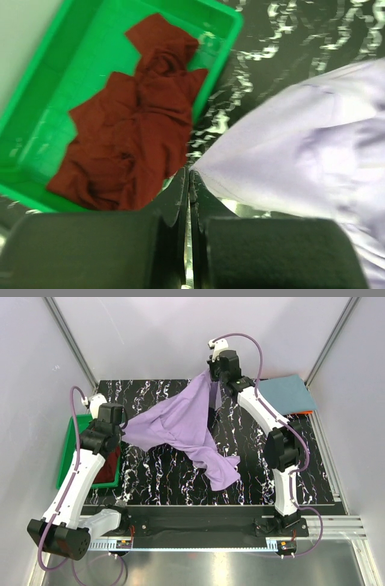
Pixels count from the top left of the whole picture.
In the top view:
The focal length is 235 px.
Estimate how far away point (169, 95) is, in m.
0.29
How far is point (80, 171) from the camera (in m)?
0.36
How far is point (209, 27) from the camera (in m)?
0.38
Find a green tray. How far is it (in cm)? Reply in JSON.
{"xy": [54, 72], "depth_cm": 36.0}
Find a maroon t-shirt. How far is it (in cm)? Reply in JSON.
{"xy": [132, 144], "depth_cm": 28.2}
